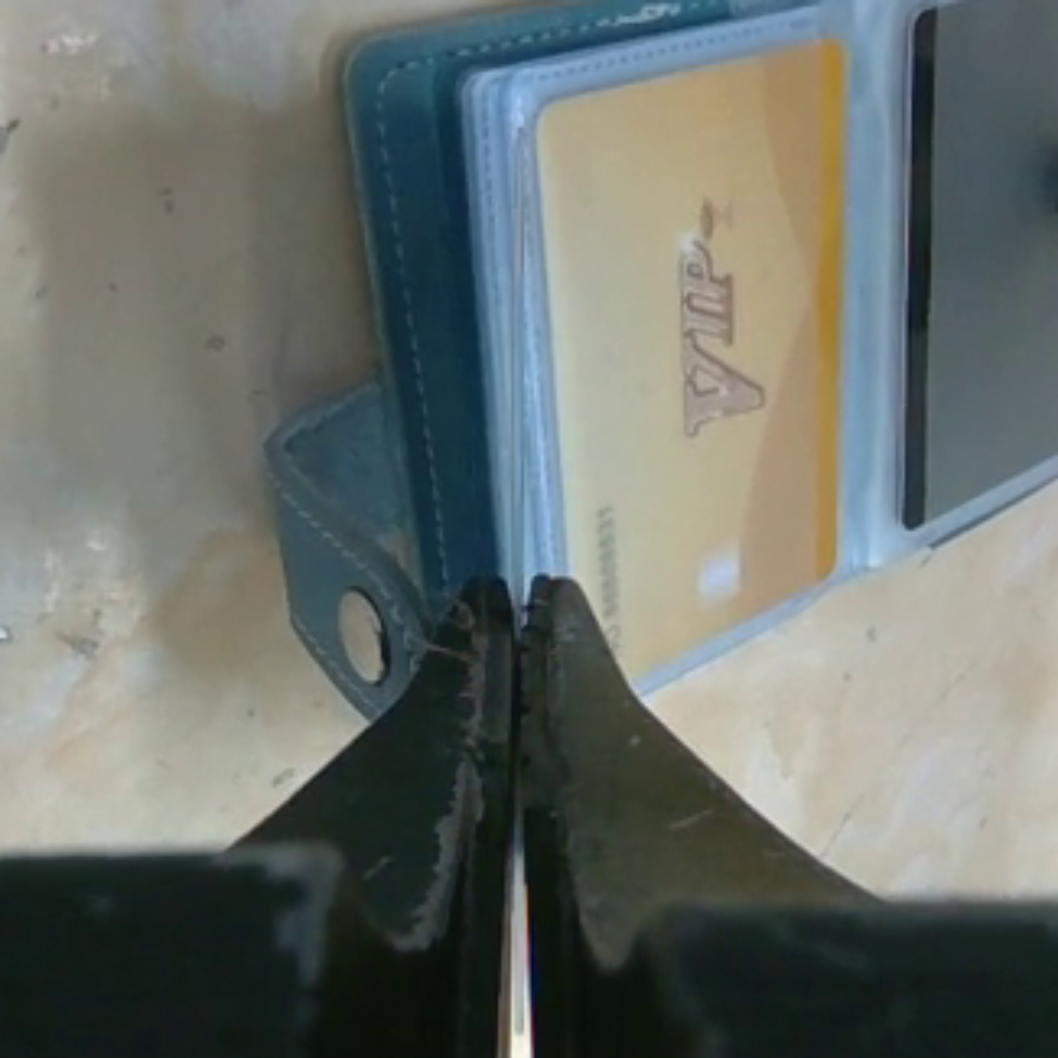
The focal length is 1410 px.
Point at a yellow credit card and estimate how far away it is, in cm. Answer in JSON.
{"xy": [695, 154], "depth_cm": 17.8}
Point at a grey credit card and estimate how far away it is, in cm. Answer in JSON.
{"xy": [1020, 47], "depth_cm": 21.2}
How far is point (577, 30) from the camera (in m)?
0.17
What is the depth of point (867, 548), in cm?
22.3
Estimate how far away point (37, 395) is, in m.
0.15
